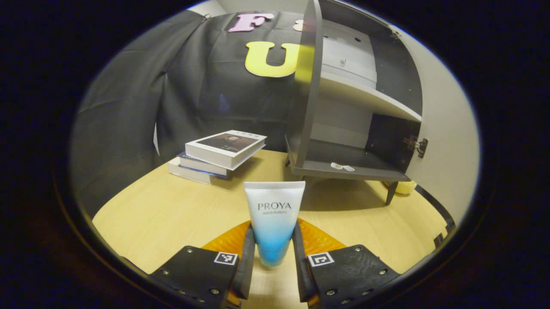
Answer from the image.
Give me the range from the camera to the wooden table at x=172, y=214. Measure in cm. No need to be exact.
23
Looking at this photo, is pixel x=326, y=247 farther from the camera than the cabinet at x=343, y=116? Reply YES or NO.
NO.
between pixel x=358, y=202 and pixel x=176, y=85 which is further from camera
pixel x=176, y=85
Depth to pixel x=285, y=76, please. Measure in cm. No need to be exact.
60
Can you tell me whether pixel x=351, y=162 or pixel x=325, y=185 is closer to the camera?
pixel x=351, y=162
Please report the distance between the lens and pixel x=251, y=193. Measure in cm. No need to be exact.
10
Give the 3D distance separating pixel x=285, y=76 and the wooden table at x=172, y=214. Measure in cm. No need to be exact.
79
